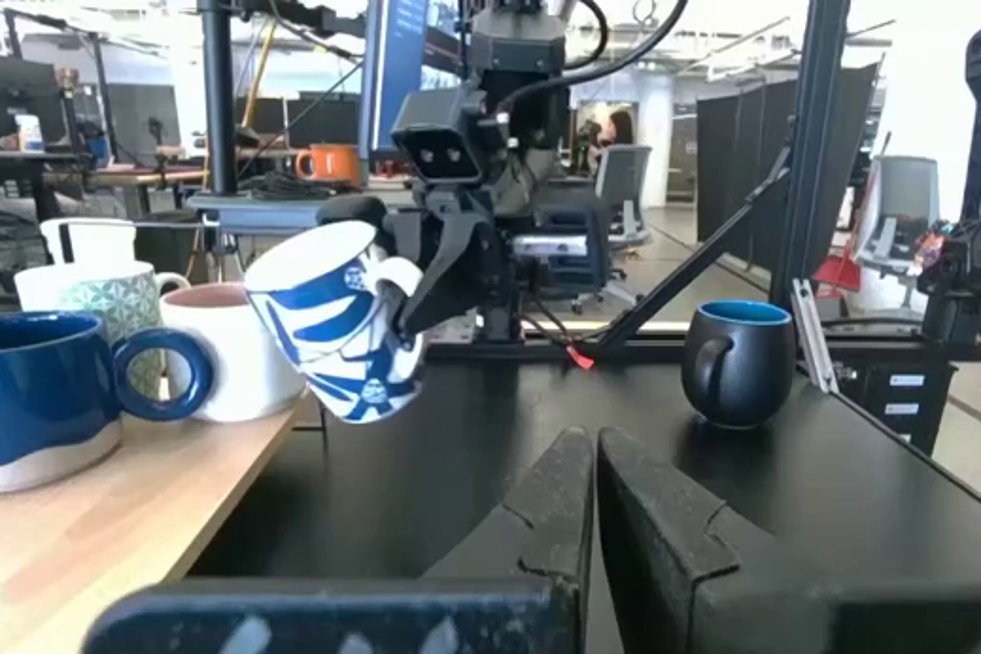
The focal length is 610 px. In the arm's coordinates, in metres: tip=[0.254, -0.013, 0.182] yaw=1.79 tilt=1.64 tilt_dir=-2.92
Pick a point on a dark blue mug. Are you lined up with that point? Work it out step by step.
Dark blue mug: pixel (31, 390)
Where the gripper would land if lowered vertically: below the picture
Gap right in the picture ≈ -0.299 m
Gap up in the picture ≈ 0.225 m
Picture right, in the arm's axes = (cos(yaw), sin(yaw)) = (cos(1.79), sin(1.79)) = (-0.217, 0.976)
Picture up, in the arm's axes = (-sin(yaw), cos(yaw)) = (-0.976, -0.217)
Move = gap right × picture right + gap up × picture up = -0.299 × (-0.217, 0.976) + 0.225 × (-0.976, -0.217) = (-0.155, -0.341) m
Goal = tip + move = (0.254, -0.013) + (-0.155, -0.341) = (0.099, -0.354) m
Distance to move = √((-0.155)² + (-0.341)²) = 0.375 m
Lined up (within 0.02 m)? 0.375 ≥ 0.02, so no
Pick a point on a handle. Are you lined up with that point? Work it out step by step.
Handle: pixel (157, 339)
Where the gripper would land if lowered vertically: below the picture
Gap right in the picture ≈ -0.264 m
Gap up in the picture ≈ 0.292 m
Picture right, in the arm's axes = (cos(yaw), sin(yaw)) = (cos(1.79), sin(1.79)) = (-0.217, 0.976)
Picture up, in the arm's axes = (-sin(yaw), cos(yaw)) = (-0.976, -0.217)
Move = gap right × picture right + gap up × picture up = -0.264 × (-0.217, 0.976) + 0.292 × (-0.976, -0.217) = (-0.228, -0.321) m
Goal = tip + move = (0.254, -0.013) + (-0.228, -0.321) = (0.026, -0.334) m
Distance to move = √((-0.228)² + (-0.321)²) = 0.394 m
Lined up (within 0.02 m)? 0.394 ≥ 0.02, so no
